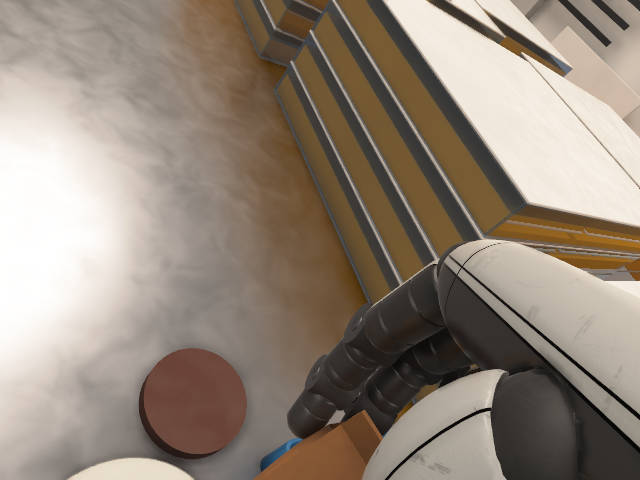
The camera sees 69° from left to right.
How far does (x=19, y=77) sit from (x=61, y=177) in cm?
17.6

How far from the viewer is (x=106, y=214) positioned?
1.883ft

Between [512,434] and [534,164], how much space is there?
64.2 centimetres

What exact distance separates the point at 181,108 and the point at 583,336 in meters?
0.78

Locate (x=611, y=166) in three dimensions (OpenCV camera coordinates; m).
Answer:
(0.606, -0.153, 0.977)

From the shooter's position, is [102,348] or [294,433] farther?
[102,348]

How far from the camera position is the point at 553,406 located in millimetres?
90

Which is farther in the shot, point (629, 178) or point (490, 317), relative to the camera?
point (629, 178)

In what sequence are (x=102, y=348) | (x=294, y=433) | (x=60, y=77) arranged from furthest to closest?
1. (x=60, y=77)
2. (x=102, y=348)
3. (x=294, y=433)

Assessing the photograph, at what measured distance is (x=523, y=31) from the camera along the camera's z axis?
1.56 meters

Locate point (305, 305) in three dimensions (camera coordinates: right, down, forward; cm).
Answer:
(-2.1, 9.3, 66.8)

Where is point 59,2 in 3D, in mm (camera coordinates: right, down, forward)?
(-427, -390, 771)

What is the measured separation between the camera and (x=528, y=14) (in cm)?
227.7

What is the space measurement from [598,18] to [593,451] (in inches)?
99.01

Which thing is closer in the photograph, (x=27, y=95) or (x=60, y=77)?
(x=27, y=95)

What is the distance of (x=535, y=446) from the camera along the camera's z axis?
0.09 m

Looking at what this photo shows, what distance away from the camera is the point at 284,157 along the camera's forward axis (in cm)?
86.5

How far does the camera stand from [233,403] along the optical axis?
19.69 inches

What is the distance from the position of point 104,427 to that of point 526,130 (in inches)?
27.94

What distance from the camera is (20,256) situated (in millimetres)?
484

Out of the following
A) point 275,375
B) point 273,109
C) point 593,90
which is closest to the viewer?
point 275,375

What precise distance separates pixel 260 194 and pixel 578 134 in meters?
0.69

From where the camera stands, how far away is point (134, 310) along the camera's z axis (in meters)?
0.52
